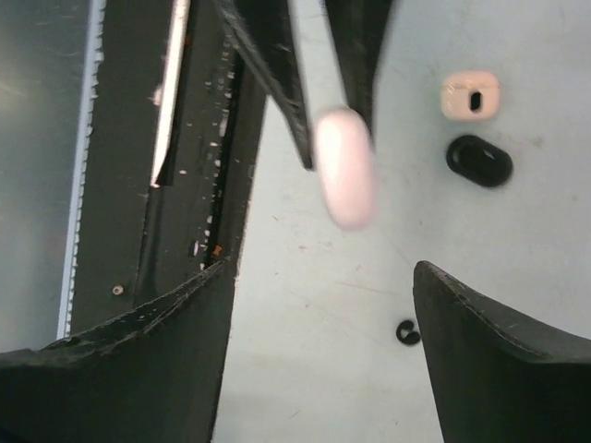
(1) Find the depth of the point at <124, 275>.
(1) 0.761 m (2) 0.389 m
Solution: 2
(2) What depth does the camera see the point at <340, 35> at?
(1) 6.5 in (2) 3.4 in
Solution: 1
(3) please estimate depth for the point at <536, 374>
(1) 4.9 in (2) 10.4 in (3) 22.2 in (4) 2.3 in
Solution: 4
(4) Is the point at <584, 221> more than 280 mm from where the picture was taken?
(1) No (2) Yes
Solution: 2
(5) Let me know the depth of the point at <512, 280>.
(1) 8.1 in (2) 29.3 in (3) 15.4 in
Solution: 3
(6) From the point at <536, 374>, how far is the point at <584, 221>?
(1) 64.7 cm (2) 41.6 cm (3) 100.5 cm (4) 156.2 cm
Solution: 2
